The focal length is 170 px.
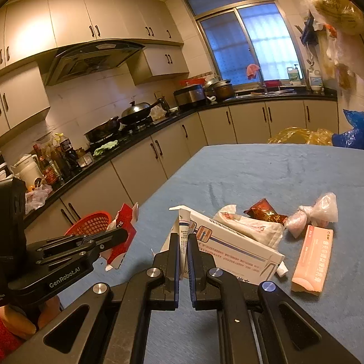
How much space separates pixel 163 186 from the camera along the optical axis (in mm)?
497

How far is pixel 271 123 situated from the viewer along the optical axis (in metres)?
1.359

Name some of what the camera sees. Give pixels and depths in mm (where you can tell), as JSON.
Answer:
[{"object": "pink box", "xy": [313, 260], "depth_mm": 152}, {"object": "white bag", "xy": [247, 226], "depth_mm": 214}, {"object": "brown wrapper", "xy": [264, 214], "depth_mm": 248}, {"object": "white blue-striped box", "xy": [239, 252], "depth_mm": 131}, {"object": "red carton", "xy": [124, 222], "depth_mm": 197}, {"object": "knotted clear bag", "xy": [315, 215]}]

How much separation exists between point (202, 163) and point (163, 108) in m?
1.499

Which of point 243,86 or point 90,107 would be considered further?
point 243,86

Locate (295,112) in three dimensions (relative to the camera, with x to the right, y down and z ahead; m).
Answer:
(0.985, -0.618, 1.168)

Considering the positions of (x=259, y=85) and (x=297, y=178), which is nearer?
(x=297, y=178)

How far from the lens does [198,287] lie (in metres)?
0.072

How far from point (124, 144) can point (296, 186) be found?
1002 millimetres

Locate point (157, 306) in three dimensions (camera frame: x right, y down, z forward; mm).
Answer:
(-12, 59, 66)

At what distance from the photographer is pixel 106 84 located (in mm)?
1398

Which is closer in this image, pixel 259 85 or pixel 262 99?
pixel 262 99

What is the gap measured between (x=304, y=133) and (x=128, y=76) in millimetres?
1767

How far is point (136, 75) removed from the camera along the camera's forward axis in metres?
1.581

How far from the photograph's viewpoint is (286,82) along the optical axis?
1473 millimetres

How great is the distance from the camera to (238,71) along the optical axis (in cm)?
179.8

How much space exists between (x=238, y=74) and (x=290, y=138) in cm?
146.5

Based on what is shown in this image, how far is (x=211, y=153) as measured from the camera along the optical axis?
60.9 cm
